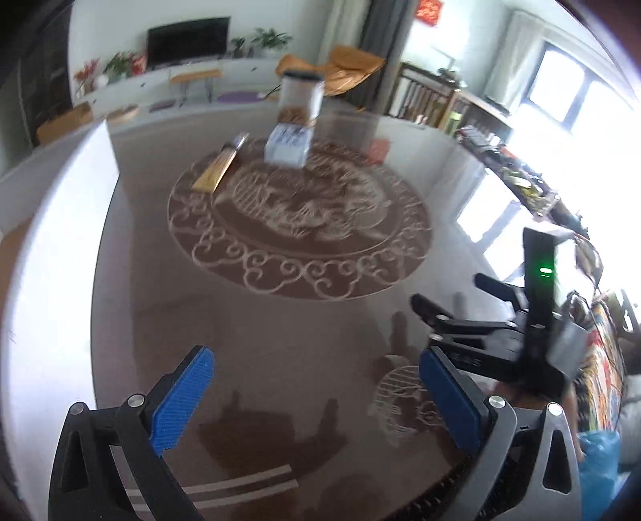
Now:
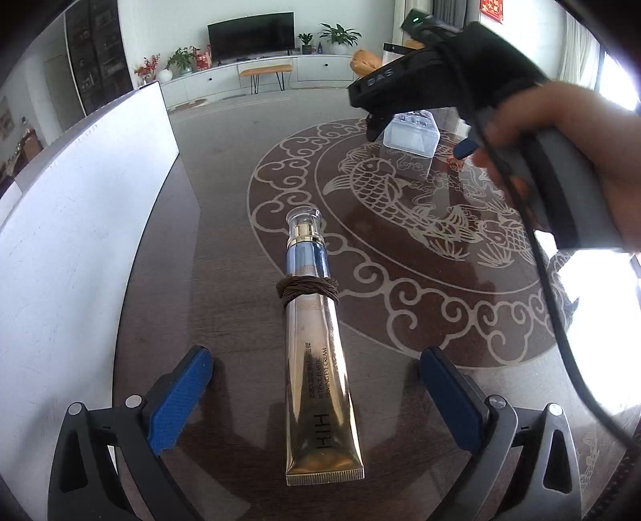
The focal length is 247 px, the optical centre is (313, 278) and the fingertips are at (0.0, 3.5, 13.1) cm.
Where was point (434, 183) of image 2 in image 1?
[296, 187]
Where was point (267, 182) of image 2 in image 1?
[179, 199]
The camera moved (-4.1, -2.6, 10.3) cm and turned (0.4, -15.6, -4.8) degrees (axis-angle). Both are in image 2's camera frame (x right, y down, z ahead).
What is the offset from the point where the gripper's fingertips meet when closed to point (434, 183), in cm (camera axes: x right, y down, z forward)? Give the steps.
Same point in image 1: (296, 187)
Lens distortion: too large to triangulate
Depth by eye ≈ 19.8 cm
Right of the camera ≈ 11.3 cm
Down from the camera ≈ -8.8 cm
Offset = (right, down, depth) - fingertips = (11.3, -8.8, 19.8) - (0.0, 3.5, 13.1) = (11.3, -12.3, 6.7) cm
Would closing now pinch that exact spot? no
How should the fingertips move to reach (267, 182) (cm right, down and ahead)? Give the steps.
Same point in image 1: (179, 199)
Lens distortion: too large to triangulate
Depth by eye ≈ 19.5 cm
Right of the camera ≈ -3.9 cm
Down from the camera ≈ -8.1 cm
Offset = (right, down, depth) - fingertips = (-3.9, -8.1, 19.5) - (0.0, 3.5, 13.1) = (-3.9, -11.6, 6.4) cm
Would closing now pinch that exact spot? no
